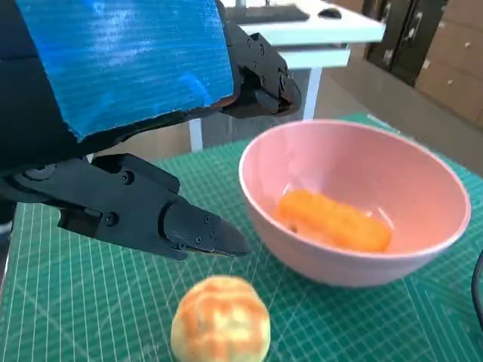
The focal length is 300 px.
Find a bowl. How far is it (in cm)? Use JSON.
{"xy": [367, 167], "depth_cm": 33.3}
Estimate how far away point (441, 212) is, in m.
0.257
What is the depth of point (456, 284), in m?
0.287
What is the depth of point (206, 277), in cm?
28.6
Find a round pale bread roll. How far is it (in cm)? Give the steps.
Location: (222, 320)
Edge pixels: (173, 319), (269, 319)
Size in the image = 269 - 173 = 96 px
Actual size ≈ 6.8 cm
Distance from the camera = focal length × actual size / size in the image = 300 × 6.8 / 96 = 21.2 cm
